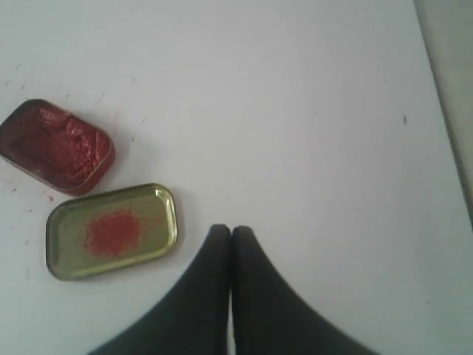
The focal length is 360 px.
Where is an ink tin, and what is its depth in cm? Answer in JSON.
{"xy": [56, 146], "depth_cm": 42.9}
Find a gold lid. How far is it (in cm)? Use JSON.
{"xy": [111, 231], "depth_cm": 39.2}
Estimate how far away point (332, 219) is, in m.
0.41
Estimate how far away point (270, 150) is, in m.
0.44
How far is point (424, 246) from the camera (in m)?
0.40
